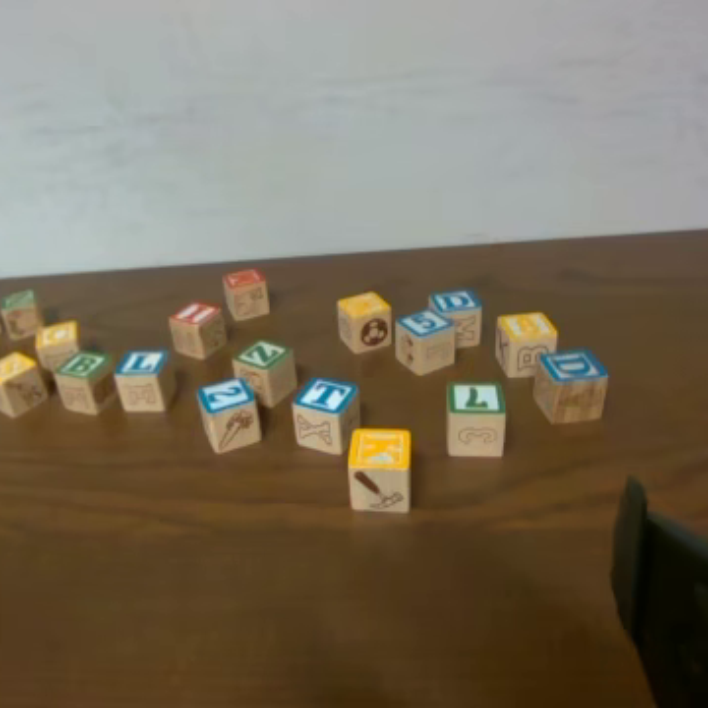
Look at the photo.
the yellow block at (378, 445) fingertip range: 23.5 centimetres.
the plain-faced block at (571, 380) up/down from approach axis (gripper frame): 9.0 centimetres down.
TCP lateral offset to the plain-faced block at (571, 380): 16.1 centimetres right.
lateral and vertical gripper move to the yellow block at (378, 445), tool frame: 4.9 centimetres right and 10.7 centimetres down.
